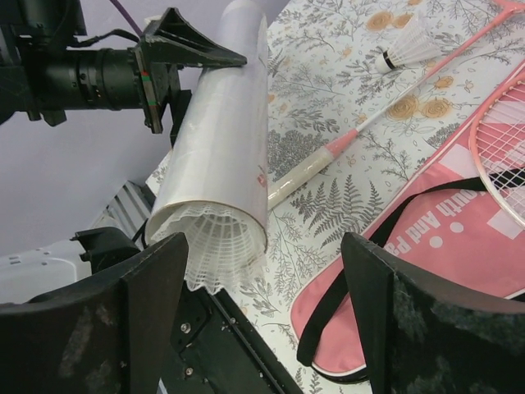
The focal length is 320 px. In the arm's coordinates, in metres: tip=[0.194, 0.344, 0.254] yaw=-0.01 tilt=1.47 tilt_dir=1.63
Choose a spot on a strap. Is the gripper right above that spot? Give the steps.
Strap: at (336, 293)
Where the gripper would land: (394, 328)
Error right in the picture: about -0.042 m
Error up in the picture: about 0.034 m
Picture right, in the arm's axes = (cos(yaw), sin(yaw)) = (cos(-0.01), sin(-0.01)) = (1.000, -0.010)
Picture up, in the arm's axes = (-sin(yaw), cos(yaw)) = (0.010, 1.000)
Move = error right * picture right + error up * picture up = -0.042 * (1.000, -0.010) + 0.034 * (0.010, 1.000) = (-0.042, 0.034) m
Goal = tip + move = (0.194, 0.344) + (-0.042, 0.034) = (0.152, 0.378) m
Distance to move = sqrt((-0.042)^2 + 0.034^2) = 0.054 m
Lined up (within 0.02 m)? 0.054 >= 0.02, so no
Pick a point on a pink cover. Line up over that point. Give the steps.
Pink cover: at (456, 234)
Where the gripper would land: (394, 328)
Error right in the picture: about 0.078 m
Error up in the picture: about 0.074 m
Picture right, in the arm's axes = (cos(yaw), sin(yaw)) = (cos(-0.01), sin(-0.01)) = (1.000, -0.010)
Picture up, in the arm's axes = (-sin(yaw), cos(yaw)) = (0.010, 1.000)
Move = error right * picture right + error up * picture up = 0.078 * (1.000, -0.010) + 0.074 * (0.010, 1.000) = (0.079, 0.073) m
Goal = tip + move = (0.194, 0.344) + (0.079, 0.073) = (0.273, 0.417) m
Distance to move = sqrt(0.079^2 + 0.073^2) = 0.108 m
Lined up before moving (within 0.02 m)? 0.108 >= 0.02, so no
